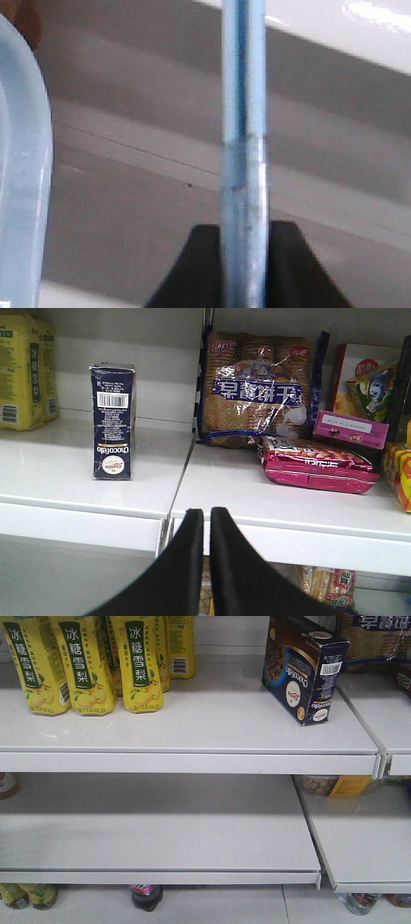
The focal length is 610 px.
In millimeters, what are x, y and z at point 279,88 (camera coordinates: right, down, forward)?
(68, -60, 554)

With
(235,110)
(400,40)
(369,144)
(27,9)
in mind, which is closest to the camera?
(235,110)

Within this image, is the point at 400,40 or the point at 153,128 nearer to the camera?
the point at 400,40

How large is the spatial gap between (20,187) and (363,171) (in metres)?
0.43

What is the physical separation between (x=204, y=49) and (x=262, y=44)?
1.455ft

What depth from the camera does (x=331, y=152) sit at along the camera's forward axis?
1.945 ft

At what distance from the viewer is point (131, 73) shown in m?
0.56

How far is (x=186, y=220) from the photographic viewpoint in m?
0.57

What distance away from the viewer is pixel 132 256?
0.51 m

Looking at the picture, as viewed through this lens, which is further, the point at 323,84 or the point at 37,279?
the point at 323,84

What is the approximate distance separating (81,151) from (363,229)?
0.30 m

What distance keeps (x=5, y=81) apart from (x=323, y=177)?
428mm

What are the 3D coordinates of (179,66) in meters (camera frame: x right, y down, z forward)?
(-0.023, -0.080, 0.556)

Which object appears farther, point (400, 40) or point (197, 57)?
point (197, 57)

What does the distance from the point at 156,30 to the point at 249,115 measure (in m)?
0.44

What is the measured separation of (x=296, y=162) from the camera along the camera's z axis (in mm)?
602

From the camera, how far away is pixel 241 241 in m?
0.10

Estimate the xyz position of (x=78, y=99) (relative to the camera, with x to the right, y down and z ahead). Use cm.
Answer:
(-11.9, -5.2, 58.3)

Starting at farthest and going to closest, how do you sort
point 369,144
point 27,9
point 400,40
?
1. point 369,144
2. point 27,9
3. point 400,40

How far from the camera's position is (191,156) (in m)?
0.60

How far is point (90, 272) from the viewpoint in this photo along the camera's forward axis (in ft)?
1.58

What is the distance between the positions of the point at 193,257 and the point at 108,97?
1.607ft

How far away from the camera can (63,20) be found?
1.773ft
